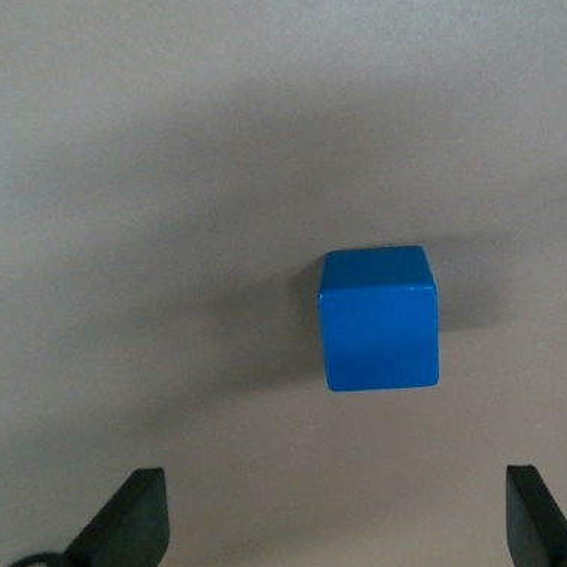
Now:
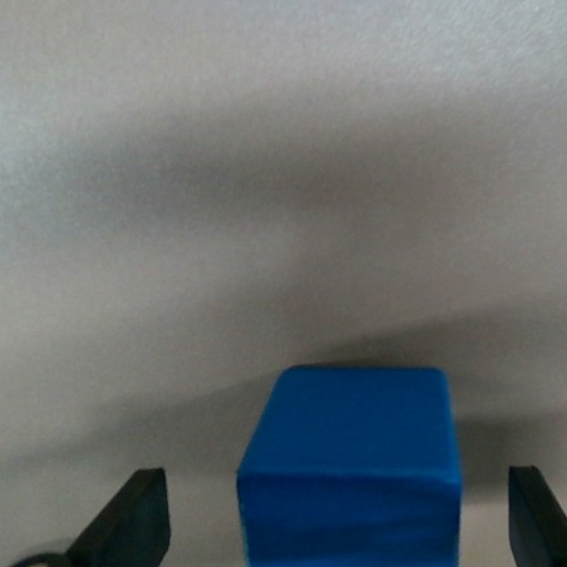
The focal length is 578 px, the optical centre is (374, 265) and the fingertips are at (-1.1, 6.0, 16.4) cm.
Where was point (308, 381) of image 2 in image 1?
[343, 258]
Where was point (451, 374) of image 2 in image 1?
[427, 248]
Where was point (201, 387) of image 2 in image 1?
[274, 268]
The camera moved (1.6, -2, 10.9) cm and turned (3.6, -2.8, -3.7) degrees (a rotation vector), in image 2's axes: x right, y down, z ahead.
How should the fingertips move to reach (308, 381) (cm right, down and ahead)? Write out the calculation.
Match in image 1: (343, 258)
Lens distortion: small
With the camera's turn undone = (343, 258) rotated by (-3.6, 2.8, 3.7) degrees = (371, 293)
Parallax in y = 293 - 381 = -88 px
Pixels from centre = 293 - 265 = 28 px
Depth = (focal length × move down - pixels from centre × move ahead) / parallax = (578 × (-2) - 28 × 10.9) / (-88) = (-1156 - 305.2) / (-88) = -1461.2 / (-88) = 16.6 cm
Right of the camera = (x - centre x) × depth / focal length = (308 - 374) × 16.6 / 578 = -1.9 cm
Down from the camera = (y - centre y) × depth / focal length = (381 - 265) × 16.6 / 578 = 3.3 cm
Offset = (right, down, depth) - fingertips = (-1.9, 3.3, 16.6) - (-1.1, 6.0, 16.4) = (-0.8, -2.7, 0.2) cm
Between the fingers? no
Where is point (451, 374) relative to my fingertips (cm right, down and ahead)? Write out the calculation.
Match in image 1: (427, 248)
Lens distortion: small
With the camera's turn undone = (427, 248) rotated by (-3.6, 2.8, 3.7) degrees = (455, 289)
Parallax in y = 289 - 374 = -85 px
Pixels from centre = 289 - 265 = 24 px
Depth = (focal length × move down - pixels from centre × move ahead) / parallax = (578 × (-2) - 24 × 10.9) / (-85) = (-1156 - 261.6) / (-85) = -1417.6 / (-85) = 16.7 cm
Right of the camera = (x - centre x) × depth / focal length = (451 - 374) × 16.7 / 578 = 2.2 cm
Down from the camera = (y - centre y) × depth / focal length = (374 - 265) × 16.7 / 578 = 3.1 cm
Offset = (right, down, depth) - fingertips = (2.2, 3.1, 16.7) - (-1.1, 6.0, 16.4) = (3.3, -2.9, 0.3) cm
Between the fingers? no
